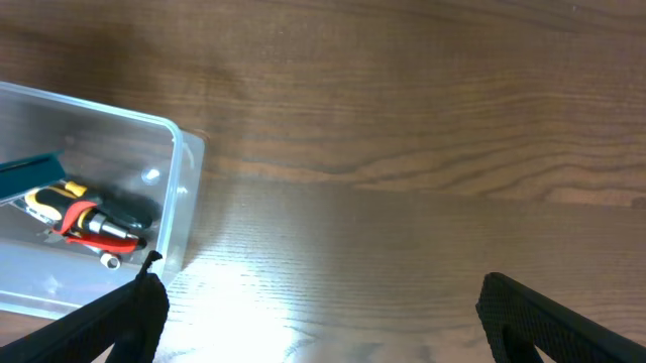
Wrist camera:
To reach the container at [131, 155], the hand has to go left.
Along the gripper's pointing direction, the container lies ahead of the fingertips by 0.270 meters.
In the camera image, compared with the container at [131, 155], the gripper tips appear lower.
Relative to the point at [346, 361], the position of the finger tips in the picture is higher.
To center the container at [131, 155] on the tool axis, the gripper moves 0.213 meters left and 0.056 meters down.
